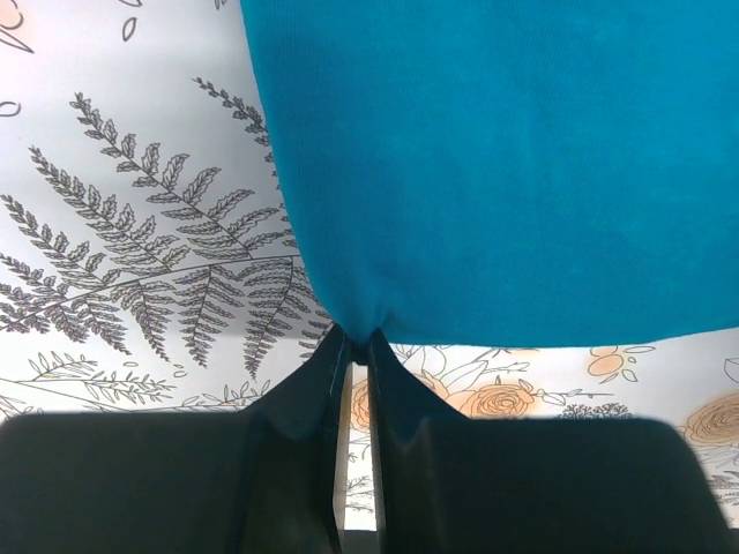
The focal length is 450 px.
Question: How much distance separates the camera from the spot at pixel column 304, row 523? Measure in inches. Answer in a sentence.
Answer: It's 2.6 in away.

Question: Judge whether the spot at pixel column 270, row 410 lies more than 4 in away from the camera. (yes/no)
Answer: No

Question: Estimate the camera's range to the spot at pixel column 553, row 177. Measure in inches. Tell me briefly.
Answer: Roughly 4.4 in.

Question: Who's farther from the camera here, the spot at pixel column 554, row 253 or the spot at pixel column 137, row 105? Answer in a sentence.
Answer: The spot at pixel column 554, row 253 is deeper.

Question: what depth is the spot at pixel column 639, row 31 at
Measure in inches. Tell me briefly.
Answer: 3.7 in from the camera.

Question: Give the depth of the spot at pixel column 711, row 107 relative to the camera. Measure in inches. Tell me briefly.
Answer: Roughly 4.1 in from the viewpoint.

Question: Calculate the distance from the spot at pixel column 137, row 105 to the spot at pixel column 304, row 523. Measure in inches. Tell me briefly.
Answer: Around 3.7 in.

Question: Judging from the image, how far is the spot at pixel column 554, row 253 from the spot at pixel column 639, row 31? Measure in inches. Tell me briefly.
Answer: About 2.2 in, straight-line.

